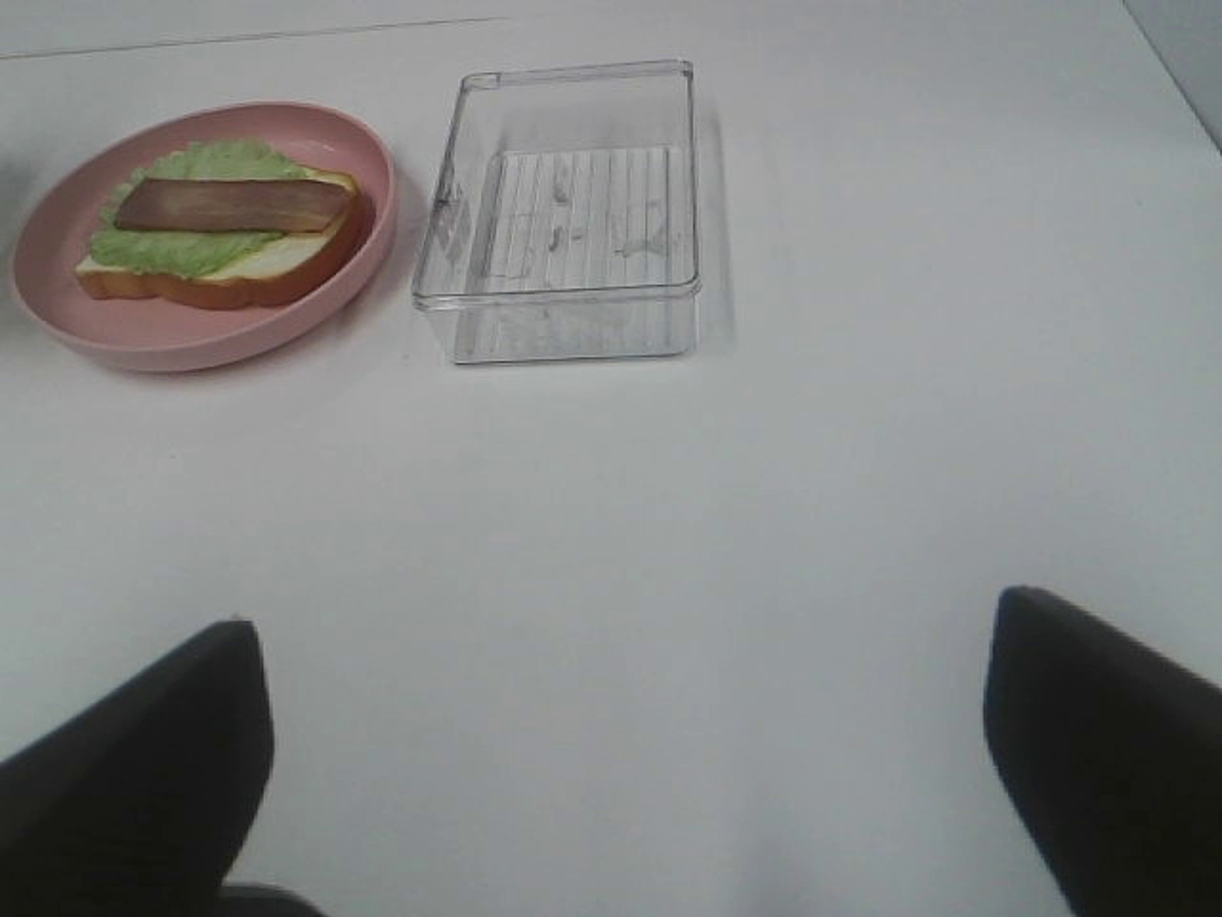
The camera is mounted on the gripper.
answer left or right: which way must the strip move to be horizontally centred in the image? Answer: right
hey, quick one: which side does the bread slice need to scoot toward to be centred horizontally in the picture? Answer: right
